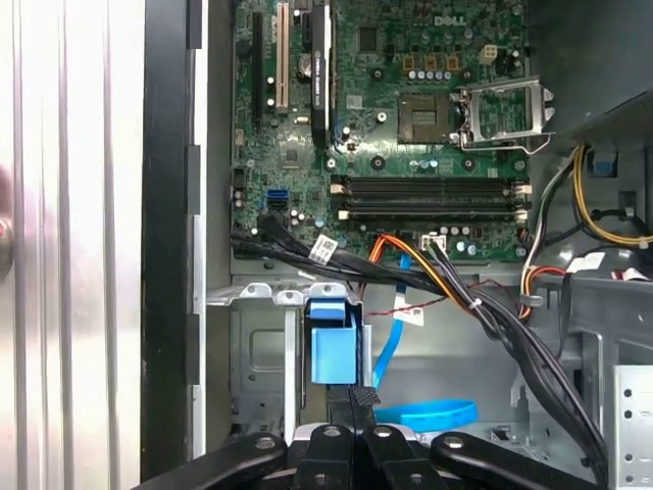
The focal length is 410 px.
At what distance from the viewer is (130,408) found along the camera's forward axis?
1.149 feet

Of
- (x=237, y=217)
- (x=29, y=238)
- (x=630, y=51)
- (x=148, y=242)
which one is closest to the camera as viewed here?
(x=148, y=242)

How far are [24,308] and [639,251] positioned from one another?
491 millimetres

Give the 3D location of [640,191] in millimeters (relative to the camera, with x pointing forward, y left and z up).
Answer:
(345, -273, 50)

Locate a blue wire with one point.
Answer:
(423, 414)

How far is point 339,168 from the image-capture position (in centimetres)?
33.5

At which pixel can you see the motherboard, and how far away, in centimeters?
(408, 102), 33.6 centimeters

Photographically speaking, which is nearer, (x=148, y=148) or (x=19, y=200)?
(x=148, y=148)

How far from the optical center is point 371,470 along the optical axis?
10.5 centimetres

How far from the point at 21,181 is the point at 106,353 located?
17.0cm

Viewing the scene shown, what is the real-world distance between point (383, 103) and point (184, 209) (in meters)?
0.220

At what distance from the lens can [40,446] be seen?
0.350 metres

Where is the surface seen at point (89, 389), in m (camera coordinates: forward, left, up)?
(0.350, 0.205, -0.122)

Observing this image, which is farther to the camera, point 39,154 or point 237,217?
point 39,154

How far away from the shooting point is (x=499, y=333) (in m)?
0.272

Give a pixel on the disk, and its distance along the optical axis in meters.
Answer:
(333,343), 0.192 meters

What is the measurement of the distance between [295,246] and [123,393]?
0.215 m

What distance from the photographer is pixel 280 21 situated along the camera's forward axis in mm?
326

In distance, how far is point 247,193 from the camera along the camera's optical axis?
33.3 cm

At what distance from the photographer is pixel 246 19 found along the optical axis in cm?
33.6
